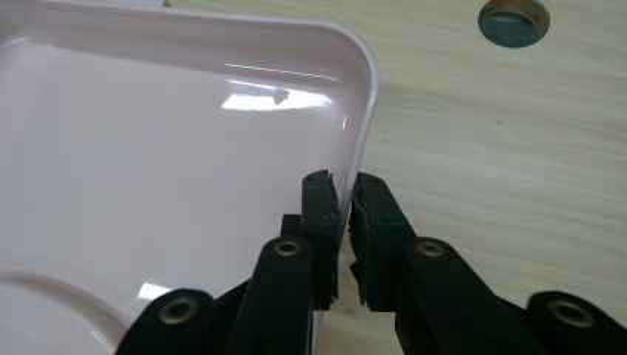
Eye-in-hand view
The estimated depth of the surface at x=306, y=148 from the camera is 188 mm.
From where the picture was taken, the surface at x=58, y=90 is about 232 mm away.
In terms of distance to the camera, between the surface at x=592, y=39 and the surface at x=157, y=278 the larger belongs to the surface at x=592, y=39.
